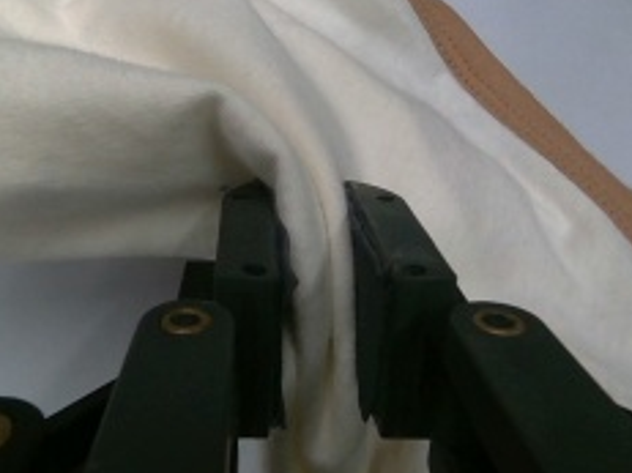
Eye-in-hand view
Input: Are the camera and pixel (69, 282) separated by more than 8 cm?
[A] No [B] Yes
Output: B
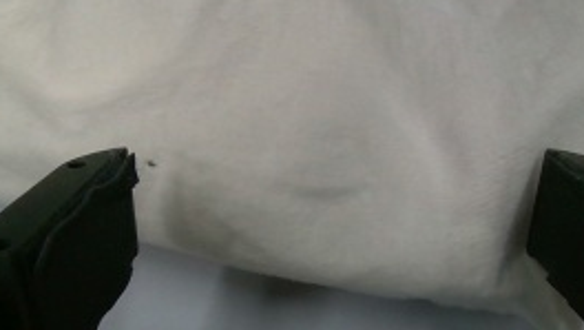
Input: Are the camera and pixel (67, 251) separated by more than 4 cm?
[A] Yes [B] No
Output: A
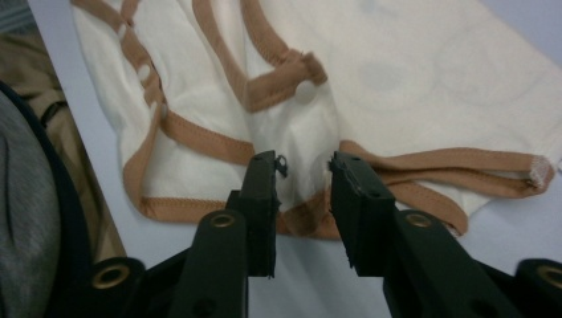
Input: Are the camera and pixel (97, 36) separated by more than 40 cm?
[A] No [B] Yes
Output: A
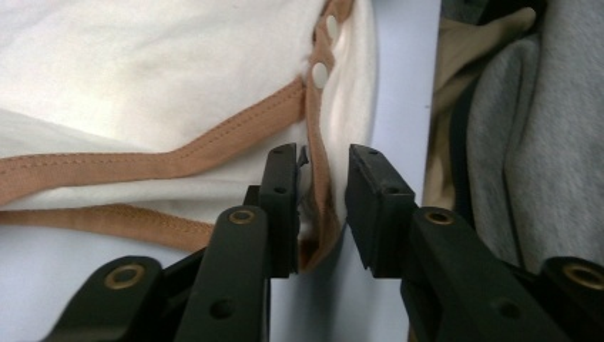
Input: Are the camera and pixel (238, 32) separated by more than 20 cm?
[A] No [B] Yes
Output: A
